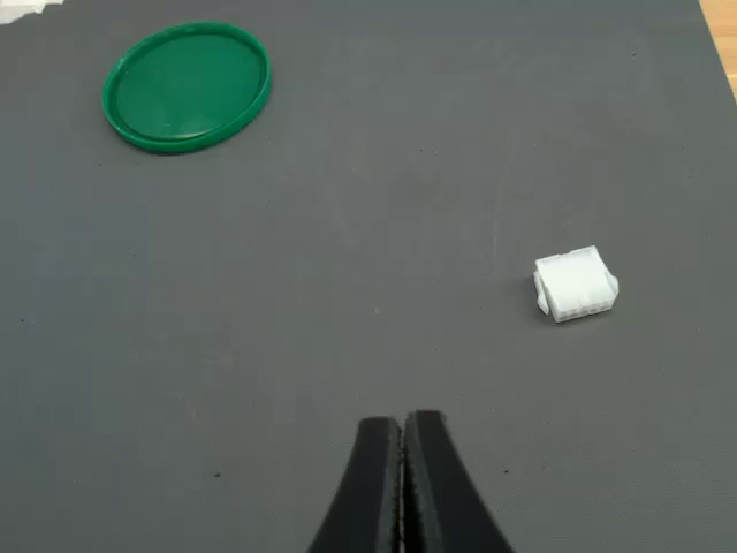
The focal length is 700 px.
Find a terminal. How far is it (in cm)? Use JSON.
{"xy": [575, 285], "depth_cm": 28.1}
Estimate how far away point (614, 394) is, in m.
0.27
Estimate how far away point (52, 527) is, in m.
0.26
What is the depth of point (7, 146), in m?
0.37
